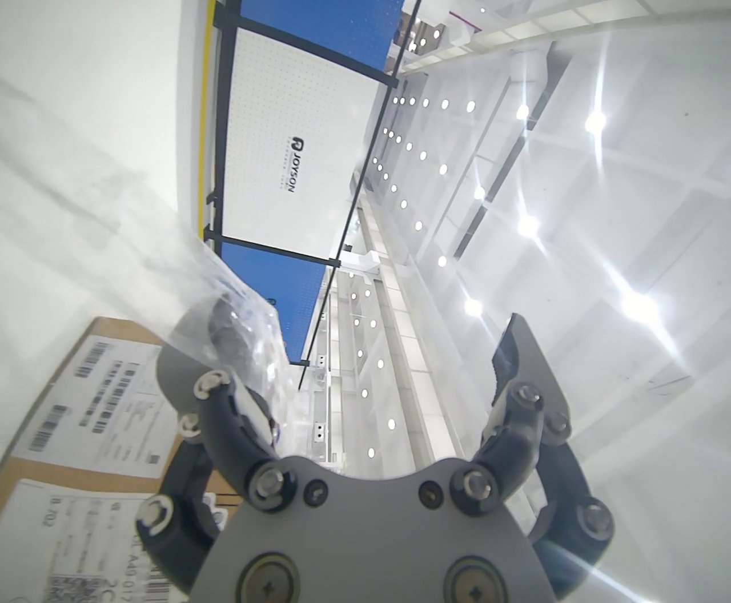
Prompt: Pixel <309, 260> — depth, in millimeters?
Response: Looks like 2476 millimeters.

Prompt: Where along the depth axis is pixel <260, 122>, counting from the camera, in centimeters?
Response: Roughly 186.0 centimeters from the viewpoint.

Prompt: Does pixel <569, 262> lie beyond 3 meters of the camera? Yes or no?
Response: yes

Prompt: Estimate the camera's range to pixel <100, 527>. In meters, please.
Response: Maybe 0.143 meters.

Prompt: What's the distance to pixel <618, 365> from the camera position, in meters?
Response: 3.555 meters, roughly.

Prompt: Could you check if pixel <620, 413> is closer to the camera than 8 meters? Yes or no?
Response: yes

